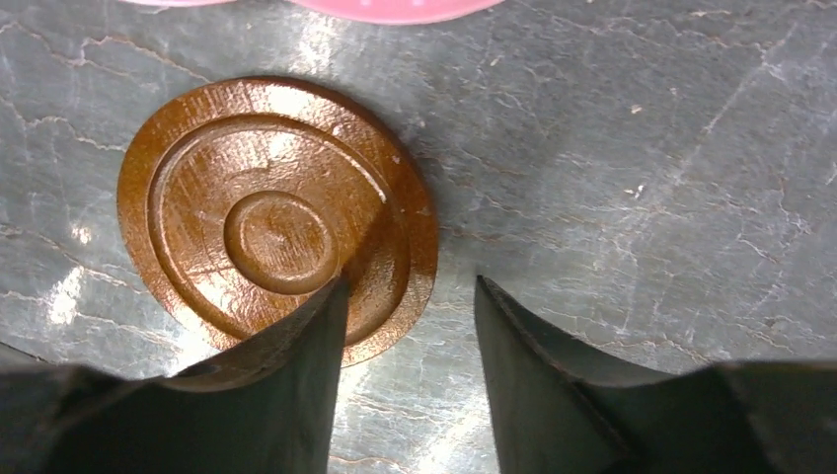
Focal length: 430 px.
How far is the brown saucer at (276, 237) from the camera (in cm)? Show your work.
Real size: about 10.8 cm
Edges: (117, 195), (437, 238)
Size in pixels = sqrt((437 - 117)^2 + (238 - 195)^2) = 323 px
Depth = focal length * real size / size in pixels = 430 * 10.8 / 323 = 14.4 cm
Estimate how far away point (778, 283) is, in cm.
14.7
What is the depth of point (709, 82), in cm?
12.1
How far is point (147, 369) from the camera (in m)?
0.191
